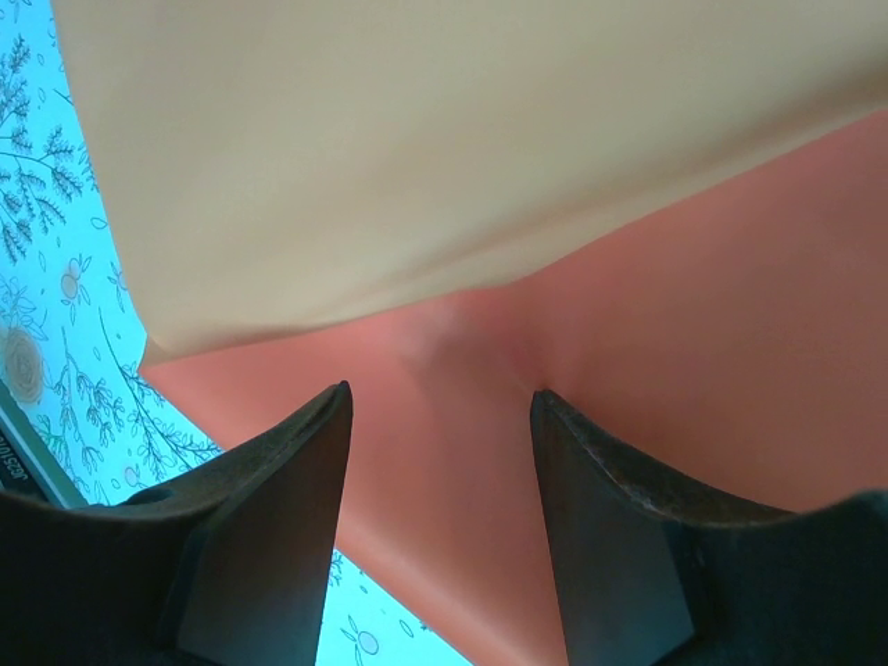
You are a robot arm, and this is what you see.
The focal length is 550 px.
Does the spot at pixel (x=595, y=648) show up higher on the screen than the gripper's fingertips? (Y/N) N
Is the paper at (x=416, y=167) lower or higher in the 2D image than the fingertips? higher
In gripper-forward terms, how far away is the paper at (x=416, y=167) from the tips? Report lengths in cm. 6.0
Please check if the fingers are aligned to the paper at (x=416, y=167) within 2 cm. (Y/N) N
